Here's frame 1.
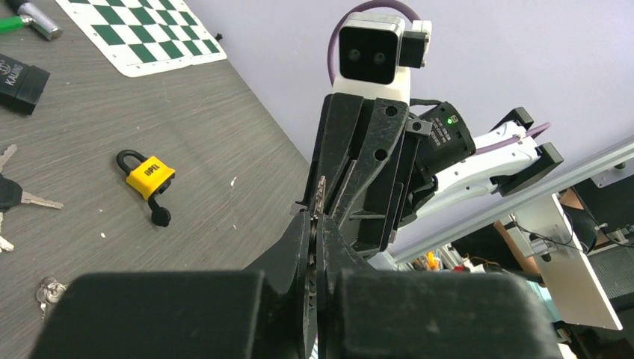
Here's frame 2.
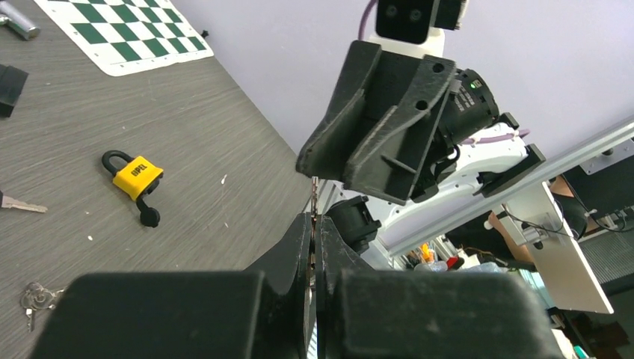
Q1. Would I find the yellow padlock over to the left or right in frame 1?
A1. left

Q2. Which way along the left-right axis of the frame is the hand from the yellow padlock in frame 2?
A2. right

